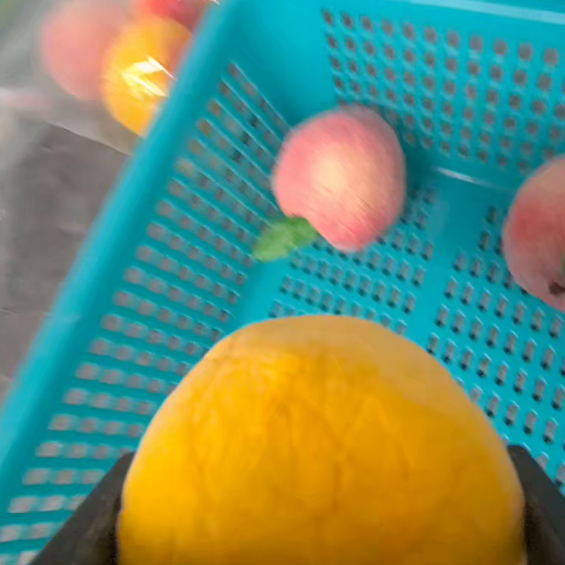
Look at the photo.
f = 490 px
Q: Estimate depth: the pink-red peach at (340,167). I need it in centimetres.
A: 24.1 cm.
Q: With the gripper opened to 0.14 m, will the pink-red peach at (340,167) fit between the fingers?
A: Yep.
